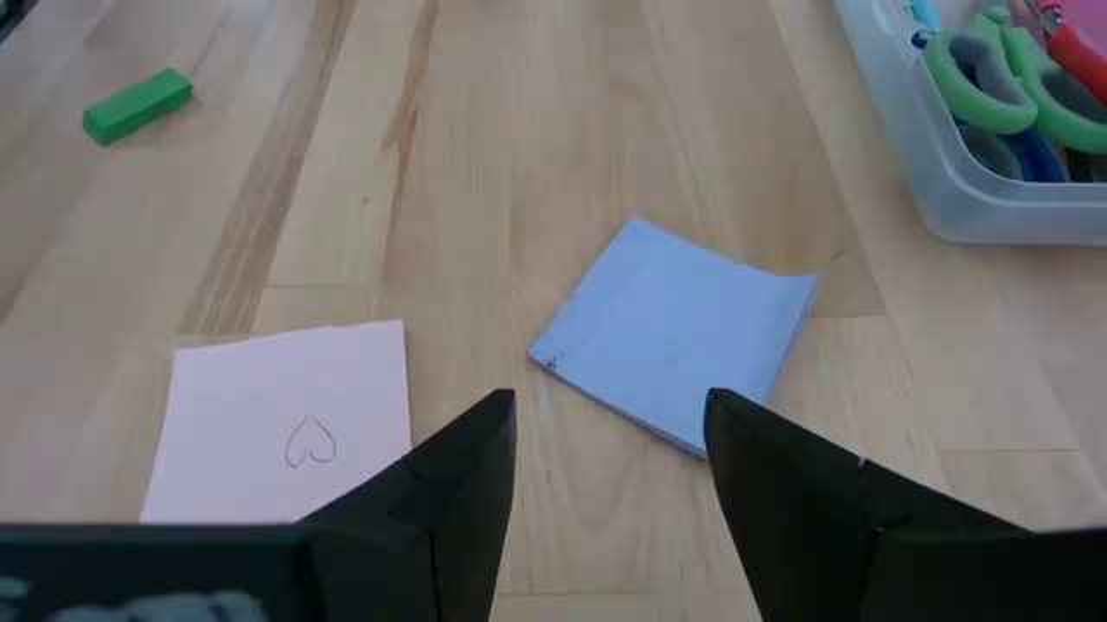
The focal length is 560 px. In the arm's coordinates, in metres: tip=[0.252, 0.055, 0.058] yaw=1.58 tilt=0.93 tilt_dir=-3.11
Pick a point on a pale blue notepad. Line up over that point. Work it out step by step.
Pale blue notepad: pixel (678, 322)
Spot straight below the gripper: (599, 502)
Offset right in the picture ≈ 0.031 m
Offset up in the picture ≈ 0.061 m
Picture right, in the arm's axes = (cos(yaw), sin(yaw)) = (cos(1.58), sin(1.58)) = (-0.009, 1.000)
Picture up, in the arm's axes = (-sin(yaw), cos(yaw)) = (-1.000, -0.009)
Move = offset right × picture right + offset up × picture up = 0.031 × (-0.009, 1.000) + 0.061 × (-1.000, -0.009) = (-0.061, 0.030) m
New position = tip + move = (0.252, 0.055) + (-0.061, 0.030) = (0.191, 0.085) m
Length of the move = √((-0.061)² + 0.030²) = 0.068 m
Lined up before the move (within 0.02 m)? 0.068 ≥ 0.02, so no
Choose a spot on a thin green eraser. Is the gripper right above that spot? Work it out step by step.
Thin green eraser: pixel (151, 97)
Spot straight below the gripper: (599, 502)
Offset right in the picture ≈ -0.205 m
Offset up in the picture ≈ 0.186 m
Picture right, in the arm's axes = (cos(yaw), sin(yaw)) = (cos(1.58), sin(1.58)) = (-0.009, 1.000)
Picture up, in the arm's axes = (-sin(yaw), cos(yaw)) = (-1.000, -0.009)
Move = offset right × picture right + offset up × picture up = -0.205 × (-0.009, 1.000) + 0.186 × (-1.000, -0.009) = (-0.184, -0.207) m
New position = tip + move = (0.252, 0.055) + (-0.184, -0.207) = (0.068, -0.152) m
Length of the move = √((-0.184)² + (-0.207)²) = 0.277 m
Lined up (within 0.02 m)? 0.277 ≥ 0.02, so no
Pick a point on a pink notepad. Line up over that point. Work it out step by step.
Pink notepad: pixel (286, 429)
Spot straight below the gripper: (599, 502)
Offset right in the picture ≈ -0.096 m
Offset up in the picture ≈ 0.019 m
Picture right, in the arm's axes = (cos(yaw), sin(yaw)) = (cos(1.58), sin(1.58)) = (-0.009, 1.000)
Picture up, in the arm's axes = (-sin(yaw), cos(yaw)) = (-1.000, -0.009)
Move = offset right × picture right + offset up × picture up = -0.096 × (-0.009, 1.000) + 0.019 × (-1.000, -0.009) = (-0.018, -0.096) m
New position = tip + move = (0.252, 0.055) + (-0.018, -0.096) = (0.234, -0.041) m
Length of the move = √((-0.018)² + (-0.096)²) = 0.098 m
Lined up before the move (within 0.02 m)? 0.098 ≥ 0.02, so no
